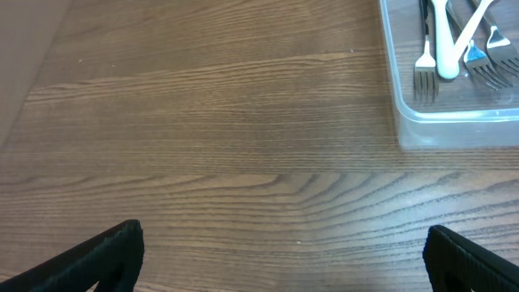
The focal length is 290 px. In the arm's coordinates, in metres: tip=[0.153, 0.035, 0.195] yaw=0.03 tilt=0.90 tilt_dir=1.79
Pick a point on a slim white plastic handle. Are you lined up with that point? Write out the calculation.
Slim white plastic handle: pixel (448, 63)
Where the gripper would land if it went straight down: (333, 253)
Error right in the picture: about 0.140 m
Error up in the picture: about 0.196 m
Picture right, in the arm's axes = (cos(yaw), sin(yaw)) = (cos(0.03), sin(0.03)) = (1.000, 0.030)
Picture up, in the arm's axes = (-sin(yaw), cos(yaw)) = (-0.030, 1.000)
Move = error right * picture right + error up * picture up = 0.140 * (1.000, 0.030) + 0.196 * (-0.030, 1.000) = (0.134, 0.200) m
Goal = tip + move = (0.153, 0.035) + (0.134, 0.200) = (0.287, 0.235) m
Length of the move = sqrt(0.134^2 + 0.200^2) = 0.241 m
Lined up (within 0.02 m)? 0.241 >= 0.02, so no
